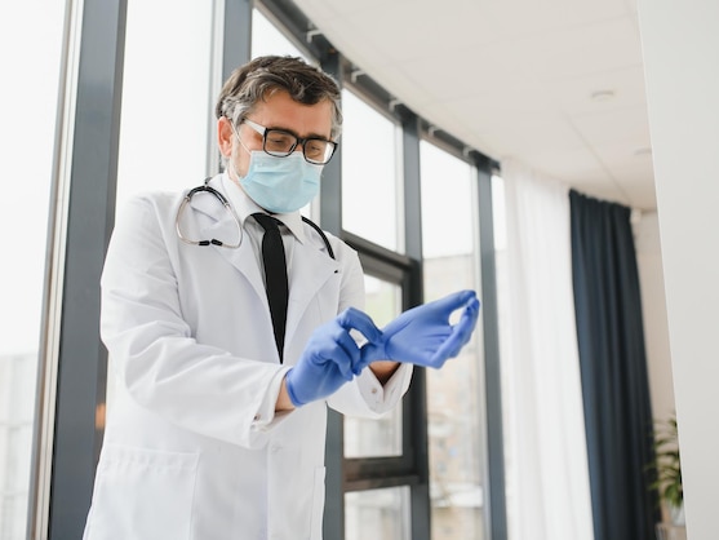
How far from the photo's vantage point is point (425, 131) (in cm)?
401

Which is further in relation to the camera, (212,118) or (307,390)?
(212,118)

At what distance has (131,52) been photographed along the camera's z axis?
7.10 feet

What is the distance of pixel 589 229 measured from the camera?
504 cm

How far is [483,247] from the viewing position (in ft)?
14.6

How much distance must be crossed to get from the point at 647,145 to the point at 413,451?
2.09 m

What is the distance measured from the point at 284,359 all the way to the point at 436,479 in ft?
9.17

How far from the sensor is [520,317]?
14.2 ft

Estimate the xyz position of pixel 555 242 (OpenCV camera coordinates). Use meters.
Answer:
(1.19, -0.17, 4.67)

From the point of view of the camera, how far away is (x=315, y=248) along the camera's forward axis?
4.58ft

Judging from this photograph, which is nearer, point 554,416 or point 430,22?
point 430,22

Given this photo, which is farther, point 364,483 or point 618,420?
point 618,420

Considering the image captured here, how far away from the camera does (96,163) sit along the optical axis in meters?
1.90

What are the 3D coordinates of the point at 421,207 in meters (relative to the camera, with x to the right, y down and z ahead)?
(0.31, -0.32, 3.89)

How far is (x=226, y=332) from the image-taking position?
121 centimetres

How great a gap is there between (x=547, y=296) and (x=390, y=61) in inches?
76.2

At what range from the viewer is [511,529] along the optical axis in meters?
4.23

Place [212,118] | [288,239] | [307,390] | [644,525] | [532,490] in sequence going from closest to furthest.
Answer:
[307,390] < [288,239] < [212,118] < [532,490] < [644,525]

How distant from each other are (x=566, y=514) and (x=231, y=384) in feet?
11.9

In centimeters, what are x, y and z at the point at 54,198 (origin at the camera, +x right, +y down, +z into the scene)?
(-74, -17, 187)

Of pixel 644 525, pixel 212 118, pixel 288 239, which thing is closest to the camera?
pixel 288 239

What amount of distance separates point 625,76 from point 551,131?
64 centimetres

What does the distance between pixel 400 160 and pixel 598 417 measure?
6.94 feet
